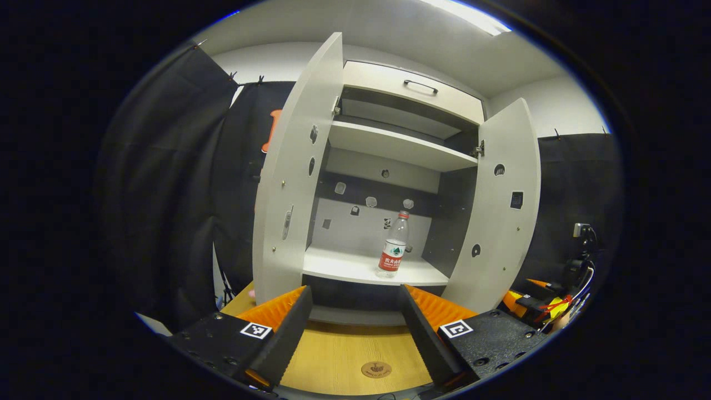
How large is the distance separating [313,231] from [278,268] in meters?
0.471

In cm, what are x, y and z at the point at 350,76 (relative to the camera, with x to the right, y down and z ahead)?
(-1.1, -43.5, 40.7)

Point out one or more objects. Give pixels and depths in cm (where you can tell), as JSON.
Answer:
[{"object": "black handle", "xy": [419, 86], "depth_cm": 41.6}, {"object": "clear bottle", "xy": [393, 245]}]

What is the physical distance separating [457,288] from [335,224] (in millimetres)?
523

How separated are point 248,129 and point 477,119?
3.519 ft

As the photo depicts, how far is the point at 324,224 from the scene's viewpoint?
27.69 inches

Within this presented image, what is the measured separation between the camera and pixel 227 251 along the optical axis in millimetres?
759

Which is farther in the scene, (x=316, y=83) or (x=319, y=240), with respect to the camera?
(x=319, y=240)

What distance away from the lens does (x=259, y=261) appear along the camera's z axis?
0.172m

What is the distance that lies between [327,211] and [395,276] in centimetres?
38.4

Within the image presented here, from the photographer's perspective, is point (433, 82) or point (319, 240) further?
point (319, 240)

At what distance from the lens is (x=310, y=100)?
20.8 cm

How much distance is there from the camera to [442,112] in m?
0.448

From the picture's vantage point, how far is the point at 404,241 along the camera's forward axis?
455 mm

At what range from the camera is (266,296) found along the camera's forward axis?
0.595ft

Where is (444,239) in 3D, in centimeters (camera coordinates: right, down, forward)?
(33.8, 15.6, 59.7)

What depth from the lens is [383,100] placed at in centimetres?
47.9

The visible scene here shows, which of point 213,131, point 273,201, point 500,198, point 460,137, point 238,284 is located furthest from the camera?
point 238,284
